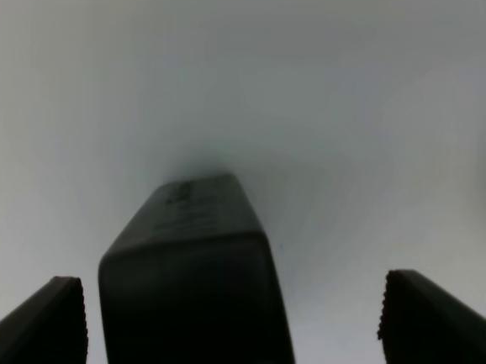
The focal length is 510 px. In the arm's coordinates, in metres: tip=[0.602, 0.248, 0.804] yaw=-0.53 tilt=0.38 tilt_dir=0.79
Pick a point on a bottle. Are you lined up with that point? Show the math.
Bottle: pixel (192, 272)
Going straight down, the gripper lands at: (235, 289)
Error right in the picture ≈ -0.012 m
Error up in the picture ≈ 0.010 m
Picture right, in the arm's axes = (cos(yaw), sin(yaw)) = (cos(-0.53), sin(-0.53)) = (0.863, -0.506)
Picture up, in the arm's axes = (-sin(yaw), cos(yaw)) = (0.506, 0.863)
Move = error right × picture right + error up × picture up = -0.012 × (0.863, -0.506) + 0.010 × (0.506, 0.863) = (-0.005, 0.015) m
New position = tip + move = (0.602, 0.248) + (-0.005, 0.015) = (0.597, 0.263) m
Length of the move = √((-0.005)² + 0.015²) = 0.016 m
Lined up (within 0.02 m)? 0.016 < 0.02, so yes
